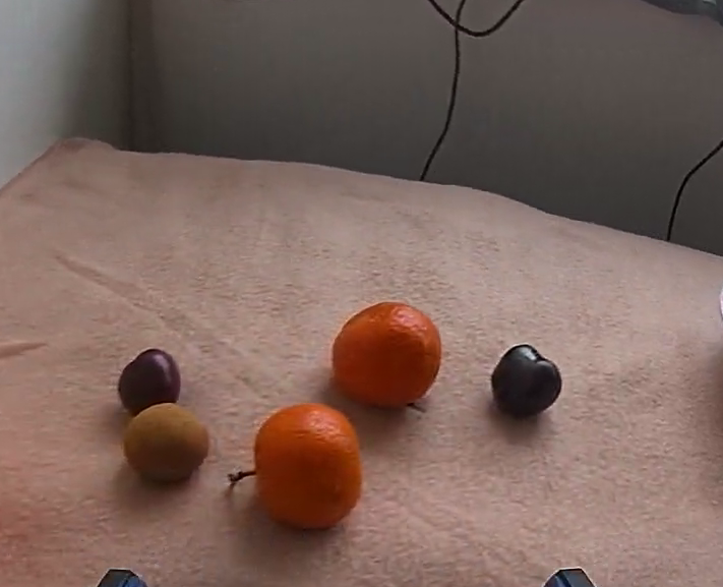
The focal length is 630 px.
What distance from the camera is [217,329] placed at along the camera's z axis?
25.0 cm

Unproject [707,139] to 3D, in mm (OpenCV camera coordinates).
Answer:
(306, -150, 490)

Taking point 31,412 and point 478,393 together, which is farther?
point 478,393

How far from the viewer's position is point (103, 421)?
0.663 ft

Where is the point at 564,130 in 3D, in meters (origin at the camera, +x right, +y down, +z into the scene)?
(0.169, -0.142, 0.498)

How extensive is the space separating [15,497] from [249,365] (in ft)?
0.329

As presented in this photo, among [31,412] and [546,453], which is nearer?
[31,412]

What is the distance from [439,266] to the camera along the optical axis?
31.1cm

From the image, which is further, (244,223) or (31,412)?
(244,223)

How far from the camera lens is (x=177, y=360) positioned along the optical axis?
0.232m

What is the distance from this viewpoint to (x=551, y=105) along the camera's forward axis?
1.601 feet

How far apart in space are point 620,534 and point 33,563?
19.2 cm

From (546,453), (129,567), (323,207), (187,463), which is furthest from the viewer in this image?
(323,207)

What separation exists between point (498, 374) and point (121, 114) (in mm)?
415

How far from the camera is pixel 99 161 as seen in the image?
367mm

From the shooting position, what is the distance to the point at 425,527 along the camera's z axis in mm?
184

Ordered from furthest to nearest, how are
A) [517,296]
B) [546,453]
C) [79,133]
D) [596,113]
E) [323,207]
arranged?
[596,113] > [79,133] > [323,207] > [517,296] > [546,453]

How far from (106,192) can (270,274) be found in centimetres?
12.5

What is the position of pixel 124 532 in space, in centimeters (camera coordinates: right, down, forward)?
(-7.1, 6.9, 16.6)

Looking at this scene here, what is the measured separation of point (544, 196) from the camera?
53.0 cm

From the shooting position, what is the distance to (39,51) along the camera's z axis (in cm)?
33.7

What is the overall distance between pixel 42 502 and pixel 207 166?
254 millimetres
